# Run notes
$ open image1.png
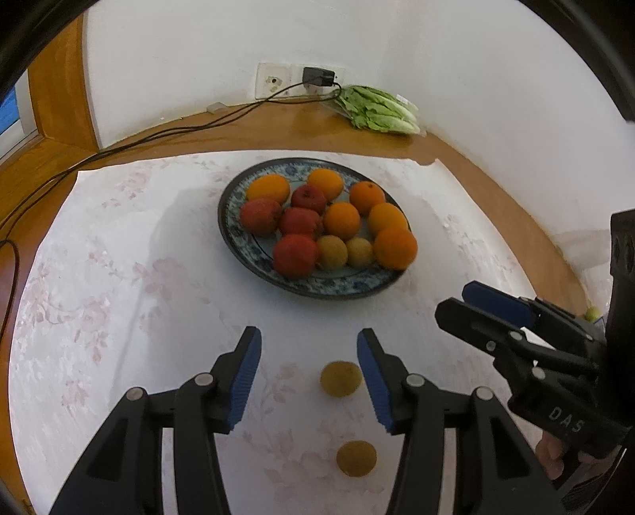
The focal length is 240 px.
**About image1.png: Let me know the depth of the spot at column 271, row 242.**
The estimated depth of the spot at column 271, row 242 from the camera is 0.194 m.

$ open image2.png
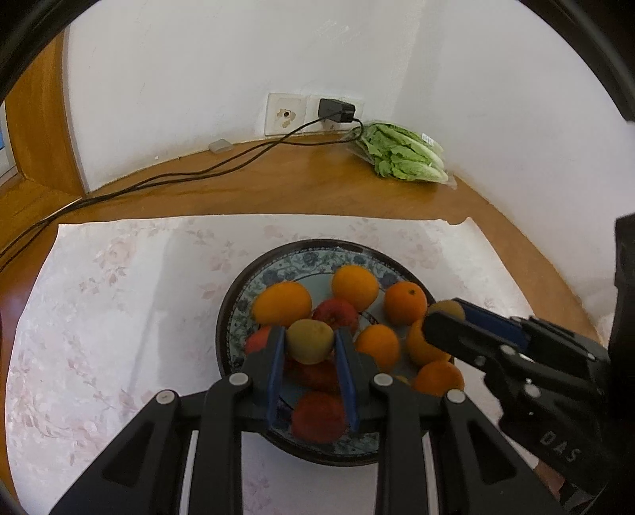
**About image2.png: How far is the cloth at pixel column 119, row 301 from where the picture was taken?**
The picture puts the cloth at pixel column 119, row 301 at a depth of 0.154 m.

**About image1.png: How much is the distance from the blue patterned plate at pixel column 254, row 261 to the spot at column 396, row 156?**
The distance of the blue patterned plate at pixel column 254, row 261 from the spot at column 396, row 156 is about 0.339 m.

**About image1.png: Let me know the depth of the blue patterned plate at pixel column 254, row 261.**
Measured from the camera, the blue patterned plate at pixel column 254, row 261 is 0.171 m away.

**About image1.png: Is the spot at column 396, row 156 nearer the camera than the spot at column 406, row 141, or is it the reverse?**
When the spot at column 396, row 156 and the spot at column 406, row 141 are compared by distance to the camera, the closer is the spot at column 396, row 156.

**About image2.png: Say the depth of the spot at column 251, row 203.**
Looking through the camera, the spot at column 251, row 203 is about 0.276 m away.

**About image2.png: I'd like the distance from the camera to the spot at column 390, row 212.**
From the look of it, the spot at column 390, row 212 is 0.319 m from the camera.

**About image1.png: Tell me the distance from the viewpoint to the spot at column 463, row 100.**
Seen from the camera, the spot at column 463, row 100 lies at a depth of 0.425 m.

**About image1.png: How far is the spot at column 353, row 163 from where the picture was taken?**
From where the picture was taken, the spot at column 353, row 163 is about 0.311 m away.

